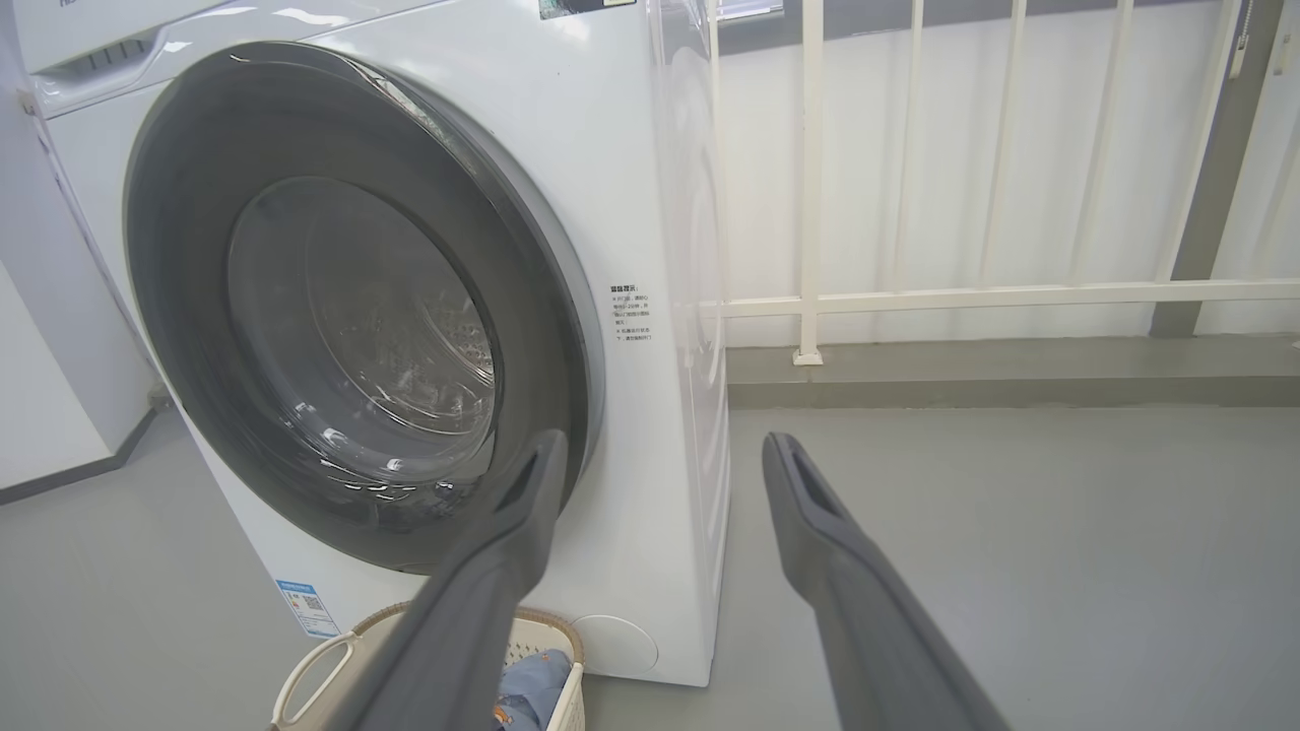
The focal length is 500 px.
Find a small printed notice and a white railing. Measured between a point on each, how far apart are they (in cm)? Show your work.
Small printed notice: at (630, 301), depth ≈ 37.6 cm
White railing: at (1058, 292), depth ≈ 102.6 cm
Difference in the image plane ≈ 89.0 cm
Depth difference = 102.6 - 37.6 = 65.0 cm
Distance = √(difference in the image plane² + depth difference²) = √(89.0² + 65.0²) = 110.2 cm
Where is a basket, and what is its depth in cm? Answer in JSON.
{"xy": [539, 633], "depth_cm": 52.1}
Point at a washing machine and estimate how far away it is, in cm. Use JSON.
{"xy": [394, 194], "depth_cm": 35.4}
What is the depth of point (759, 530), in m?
0.780
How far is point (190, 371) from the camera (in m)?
0.480
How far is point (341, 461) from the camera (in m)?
0.503
